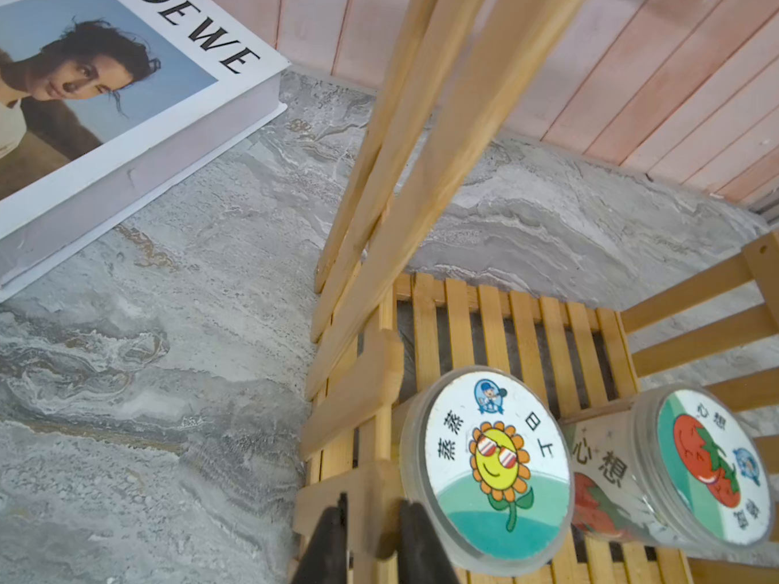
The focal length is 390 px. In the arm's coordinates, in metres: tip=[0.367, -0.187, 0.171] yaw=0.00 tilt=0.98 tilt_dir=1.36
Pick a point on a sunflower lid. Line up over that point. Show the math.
Sunflower lid: at (494, 450)
Going straight down, the gripper lands at: (372, 517)
Error right in the picture ≈ 0.077 m
Error up in the picture ≈ 0.024 m
Picture right, in the arm's axes = (cos(yaw), sin(yaw)) = (cos(0.00), sin(0.00)) = (1.000, 0.000)
Picture up, in the arm's axes = (-sin(yaw), cos(yaw)) = (0.000, 1.000)
Move = error right × picture right + error up × picture up = 0.077 × (1.000, 0.000) + 0.024 × (0.000, 1.000) = (0.077, 0.024) m
New position = tip + move = (0.367, -0.187) + (0.077, 0.024) = (0.444, -0.163) m
Length of the move = √(0.077² + 0.024²) = 0.081 m
Lined up already (within 0.02 m)? 0.081 ≥ 0.02, so no
